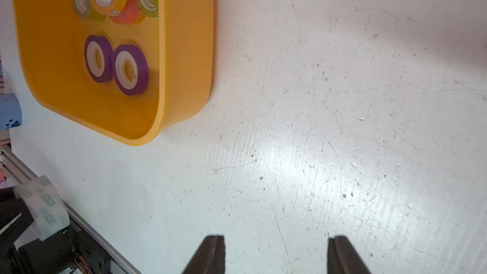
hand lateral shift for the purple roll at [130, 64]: 17.6 centimetres left
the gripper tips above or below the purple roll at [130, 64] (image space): below
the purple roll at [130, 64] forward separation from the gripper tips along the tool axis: 22.1 centimetres
